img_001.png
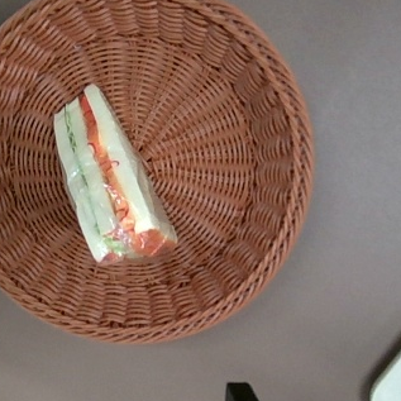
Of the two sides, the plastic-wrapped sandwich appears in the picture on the left.
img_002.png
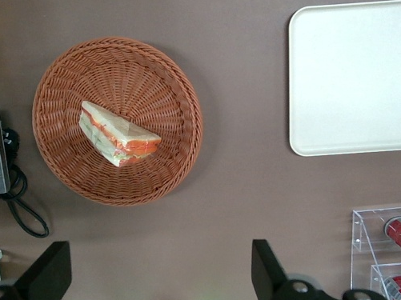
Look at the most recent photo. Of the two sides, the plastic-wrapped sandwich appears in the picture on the left.
